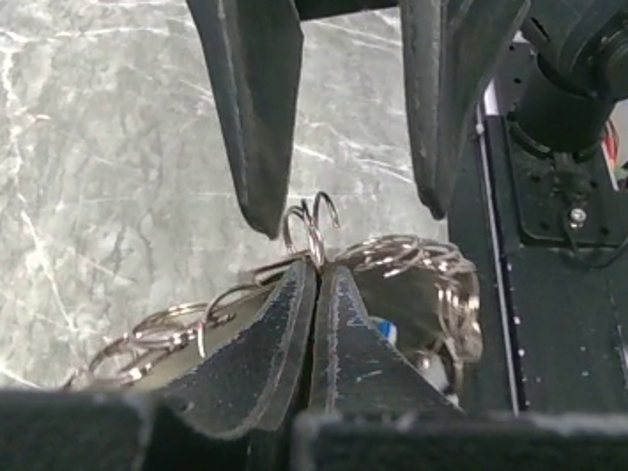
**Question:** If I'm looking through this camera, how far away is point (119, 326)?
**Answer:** Around 15 inches.

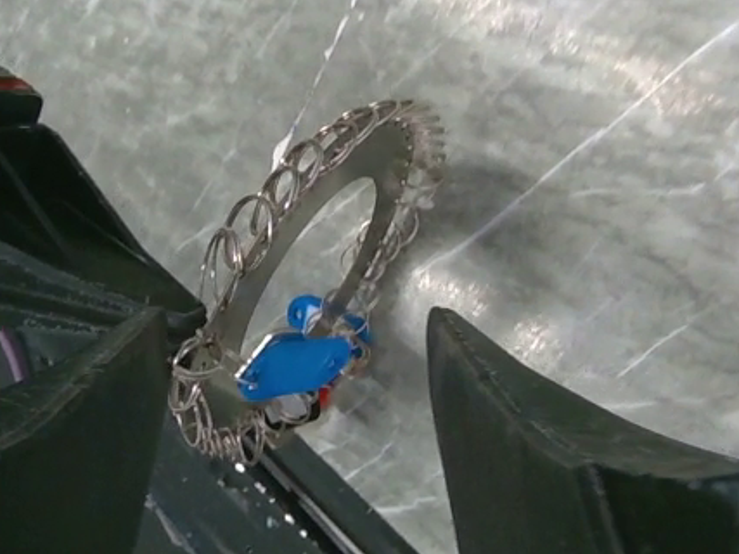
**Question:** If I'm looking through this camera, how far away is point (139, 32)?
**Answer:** Around 16 inches.

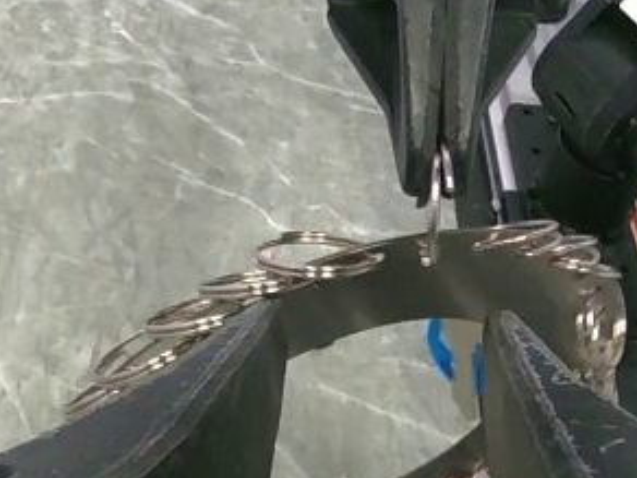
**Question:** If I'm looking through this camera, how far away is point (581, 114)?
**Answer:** Around 18 inches.

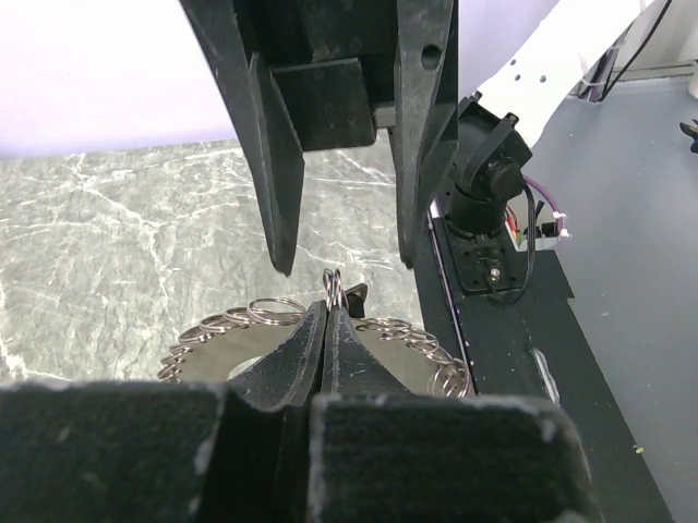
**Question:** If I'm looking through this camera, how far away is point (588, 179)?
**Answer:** Around 22 inches.

